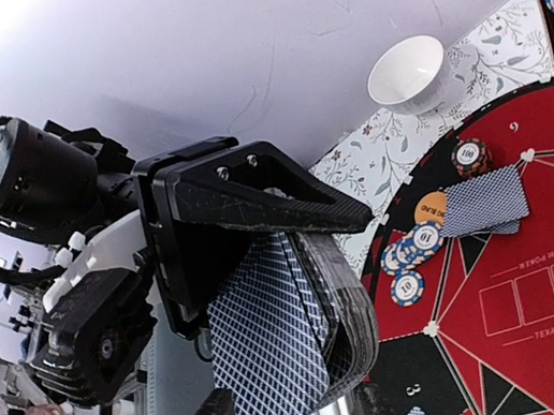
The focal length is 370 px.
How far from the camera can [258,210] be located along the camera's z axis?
0.453 ft

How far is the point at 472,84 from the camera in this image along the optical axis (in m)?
0.41

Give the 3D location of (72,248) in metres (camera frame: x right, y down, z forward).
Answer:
(-0.085, 0.016, 0.135)

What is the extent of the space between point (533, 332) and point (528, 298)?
3.2 centimetres

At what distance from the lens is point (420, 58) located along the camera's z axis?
44.3 cm

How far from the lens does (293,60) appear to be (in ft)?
1.74

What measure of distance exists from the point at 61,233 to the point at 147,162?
84mm

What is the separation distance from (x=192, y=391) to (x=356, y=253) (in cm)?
38.6

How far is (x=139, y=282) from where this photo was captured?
0.444 feet

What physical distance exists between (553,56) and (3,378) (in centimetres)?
132.9

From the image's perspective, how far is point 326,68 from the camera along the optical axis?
0.54 metres

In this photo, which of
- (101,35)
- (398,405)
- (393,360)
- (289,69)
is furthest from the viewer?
(289,69)

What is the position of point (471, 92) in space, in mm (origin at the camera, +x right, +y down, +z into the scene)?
(248, -149, 408)

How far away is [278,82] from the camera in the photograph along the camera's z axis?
0.55m

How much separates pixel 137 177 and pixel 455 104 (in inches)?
16.27

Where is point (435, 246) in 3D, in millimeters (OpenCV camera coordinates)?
(164, 40, 355)

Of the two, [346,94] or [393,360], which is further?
[346,94]

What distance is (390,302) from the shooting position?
378mm

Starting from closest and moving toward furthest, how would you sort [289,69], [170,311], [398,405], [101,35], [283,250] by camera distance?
[283,250] < [170,311] < [398,405] < [101,35] < [289,69]

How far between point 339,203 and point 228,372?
0.09 meters

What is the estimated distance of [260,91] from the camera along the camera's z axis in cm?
56.2

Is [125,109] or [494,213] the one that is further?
[125,109]
